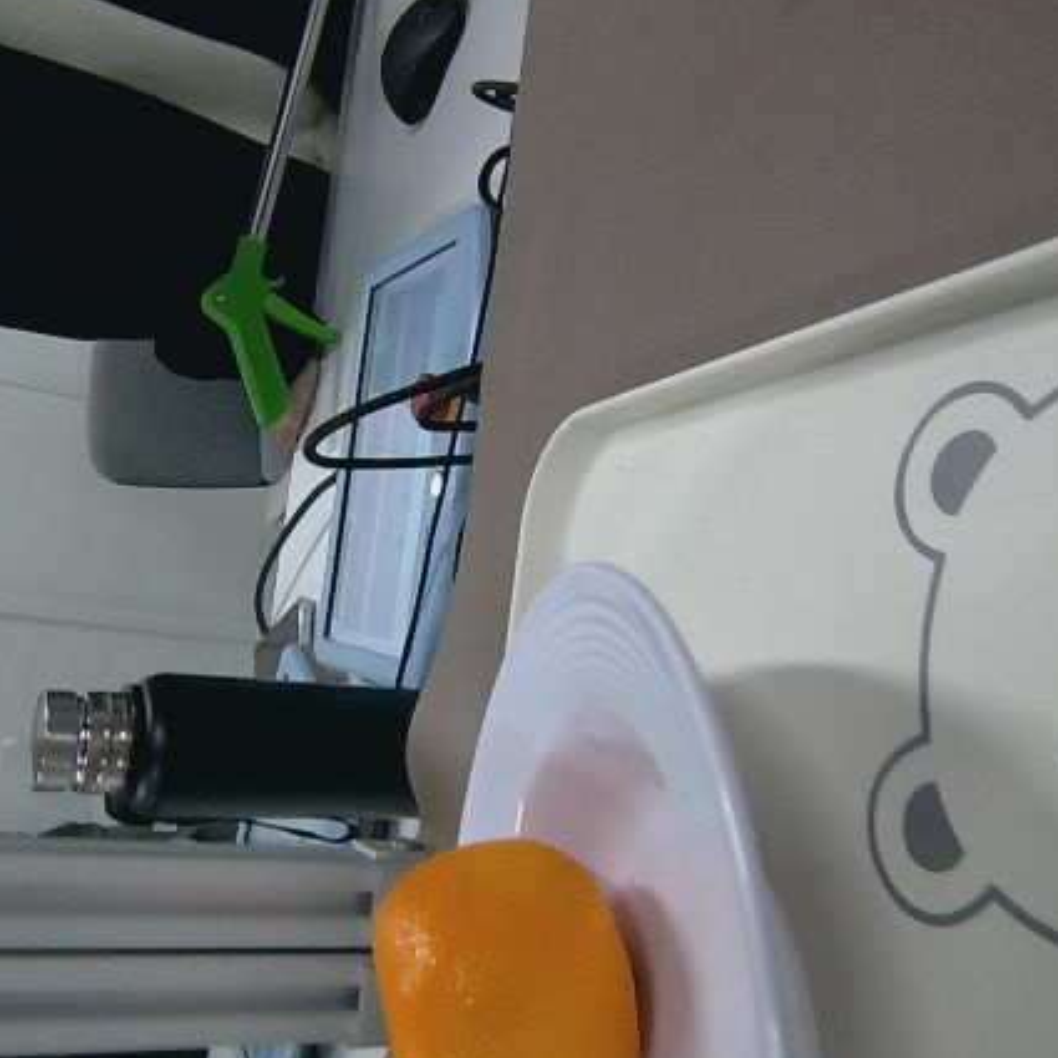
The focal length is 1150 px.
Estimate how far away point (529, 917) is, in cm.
23.9
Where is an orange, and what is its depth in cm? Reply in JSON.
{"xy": [506, 984], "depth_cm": 23.3}
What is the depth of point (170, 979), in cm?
39.2
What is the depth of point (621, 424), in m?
0.348
